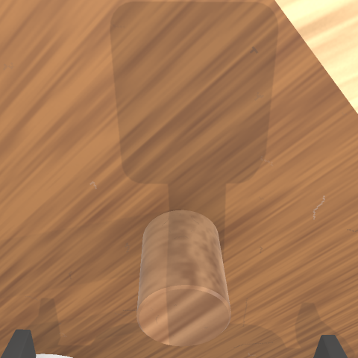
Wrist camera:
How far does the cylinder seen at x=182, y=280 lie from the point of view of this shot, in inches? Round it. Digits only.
4
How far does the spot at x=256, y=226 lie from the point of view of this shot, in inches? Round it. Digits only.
5
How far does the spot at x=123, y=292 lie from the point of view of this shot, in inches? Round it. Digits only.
6
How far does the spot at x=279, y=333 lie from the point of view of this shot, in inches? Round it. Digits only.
6
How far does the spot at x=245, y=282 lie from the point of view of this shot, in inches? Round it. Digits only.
6
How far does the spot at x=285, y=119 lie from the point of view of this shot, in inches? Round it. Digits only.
4
